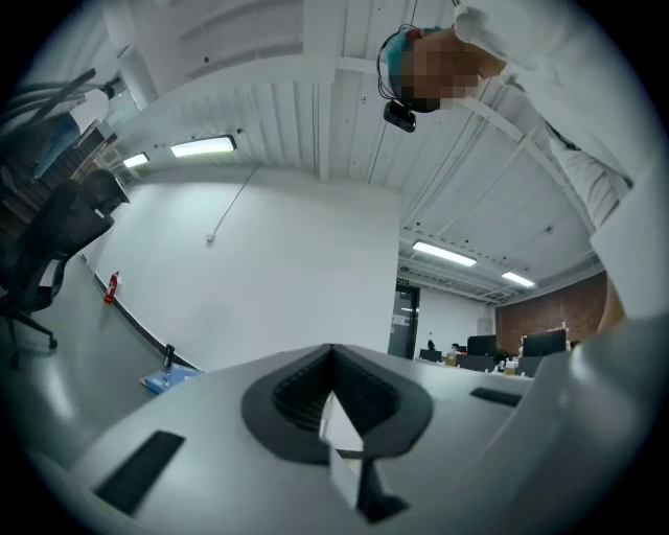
range to the spot at x=332, y=328: 1.20 metres
the spot at x=303, y=218 depth estimate: 1.54 metres
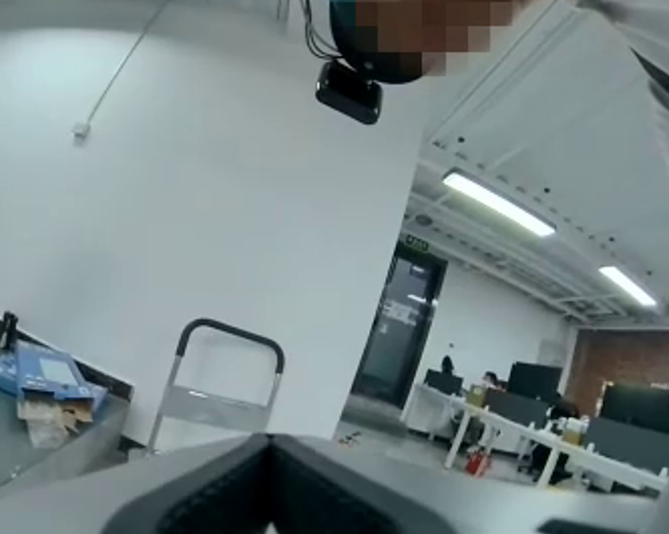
range to the spot at x=105, y=127: 1.35 metres
the spot at x=471, y=147 depth estimate: 2.55 metres
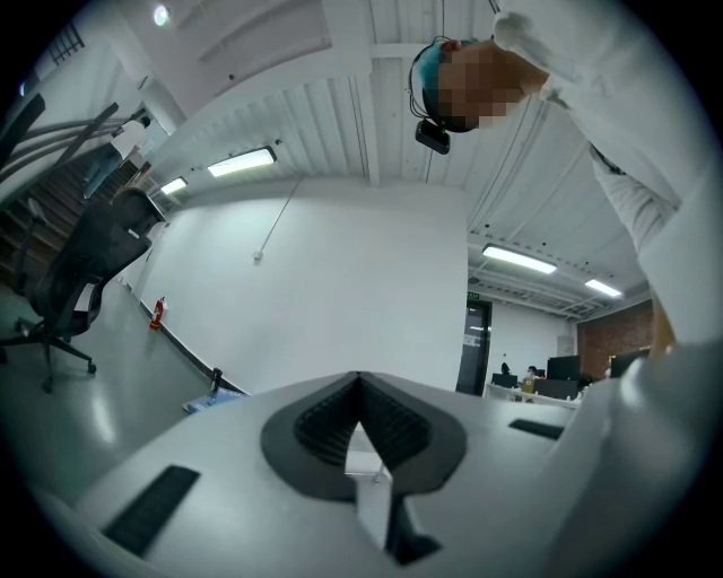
range to the spot at x=207, y=251: 1.70 metres
the spot at x=217, y=301 depth estimate: 1.43 metres
